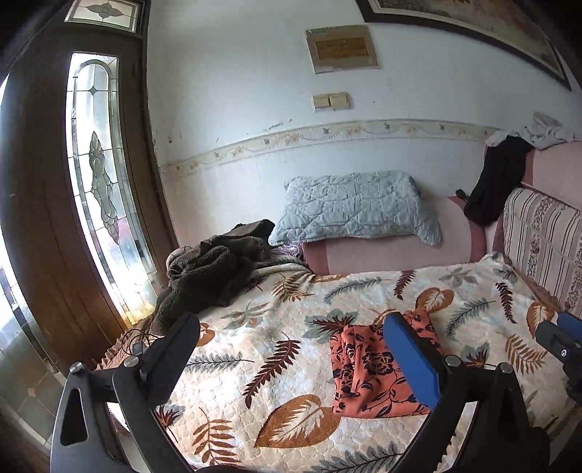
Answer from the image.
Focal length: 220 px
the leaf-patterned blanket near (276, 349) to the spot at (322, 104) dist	41 inches
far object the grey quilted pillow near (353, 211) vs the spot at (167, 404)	The grey quilted pillow near (353, 211)
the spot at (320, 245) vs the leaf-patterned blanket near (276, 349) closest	The leaf-patterned blanket near (276, 349)
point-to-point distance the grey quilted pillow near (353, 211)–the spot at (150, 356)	30 inches
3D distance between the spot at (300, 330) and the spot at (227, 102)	45 inches
